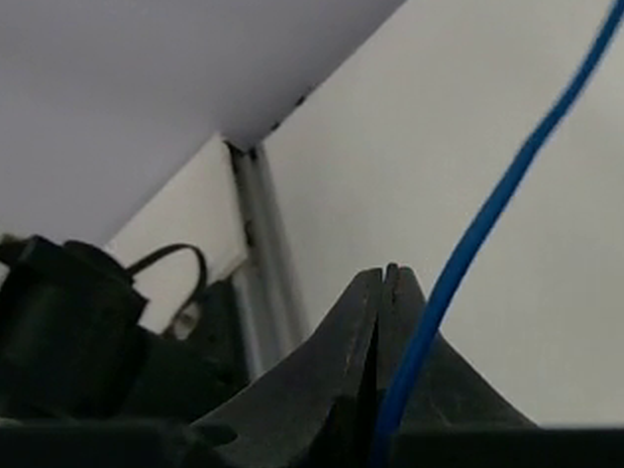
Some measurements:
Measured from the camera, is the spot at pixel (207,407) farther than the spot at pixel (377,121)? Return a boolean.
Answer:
false
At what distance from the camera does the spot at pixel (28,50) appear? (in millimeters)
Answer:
623 millimeters from the camera.
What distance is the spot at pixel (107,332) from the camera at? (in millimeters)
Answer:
It's roughly 390 millimeters from the lens.
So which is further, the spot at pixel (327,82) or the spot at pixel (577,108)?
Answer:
It would be the spot at pixel (327,82).
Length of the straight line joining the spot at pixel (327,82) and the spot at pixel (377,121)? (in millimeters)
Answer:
Looks like 107 millimeters.
